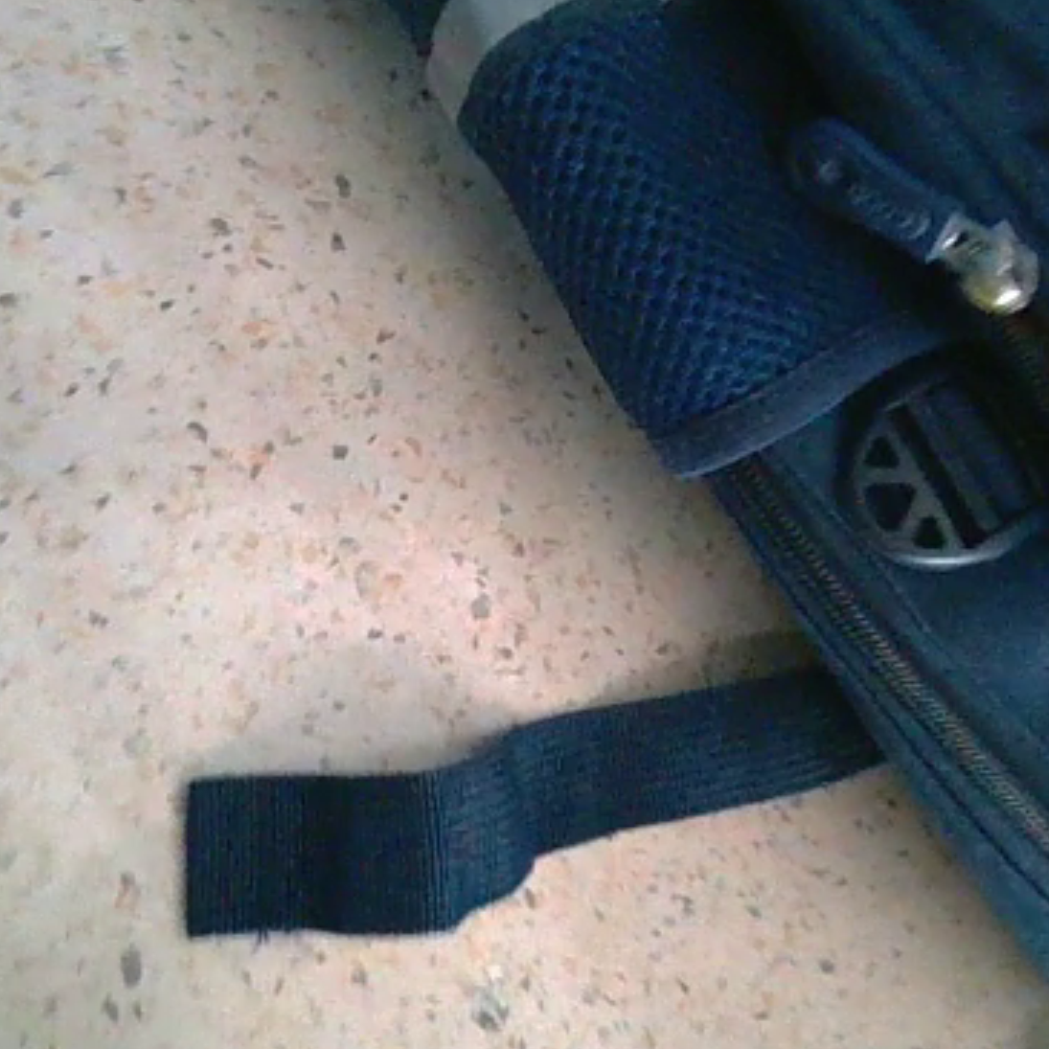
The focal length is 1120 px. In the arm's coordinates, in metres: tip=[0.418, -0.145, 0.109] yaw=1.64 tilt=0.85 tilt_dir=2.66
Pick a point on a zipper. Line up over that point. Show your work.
Zipper: at (806, 567)
Going straight down, the gripper lands at: (201, 887)
Gap right in the image ≈ 0.098 m
Gap up in the image ≈ 0.056 m
Image right, in the arm's axes = (cos(yaw), sin(yaw)) = (cos(1.64), sin(1.64)) = (-0.069, 0.998)
Image up, in the arm's axes = (-sin(yaw), cos(yaw)) = (-0.998, -0.069)
Move = gap right × image right + gap up × image up = 0.098 × (-0.069, 0.998) + 0.056 × (-0.998, -0.069) = (-0.063, 0.094) m
New position = tip + move = (0.418, -0.145) + (-0.063, 0.094) = (0.355, -0.051) m
Length of the move = √((-0.063)² + 0.094²) = 0.113 m
Lined up already (within 0.02 m)? 0.113 ≥ 0.02, so no
